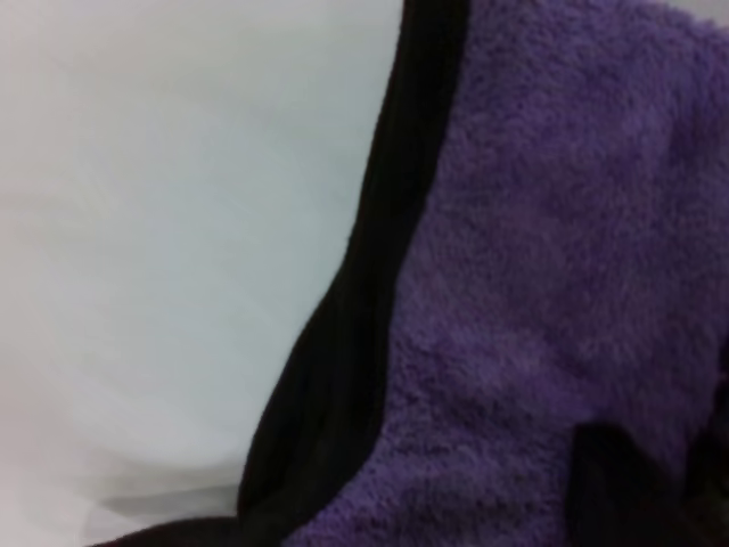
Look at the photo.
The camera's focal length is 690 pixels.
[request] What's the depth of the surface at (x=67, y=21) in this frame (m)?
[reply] Approx. 0.124 meters
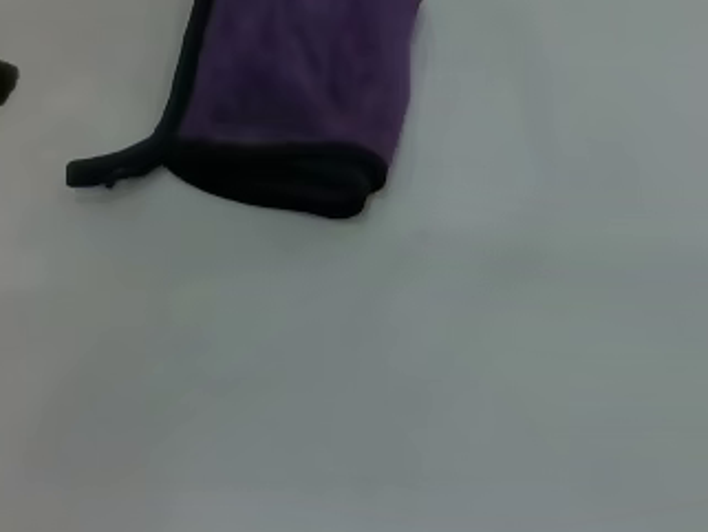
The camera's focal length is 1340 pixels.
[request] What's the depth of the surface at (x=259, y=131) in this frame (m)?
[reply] Approx. 0.576 meters
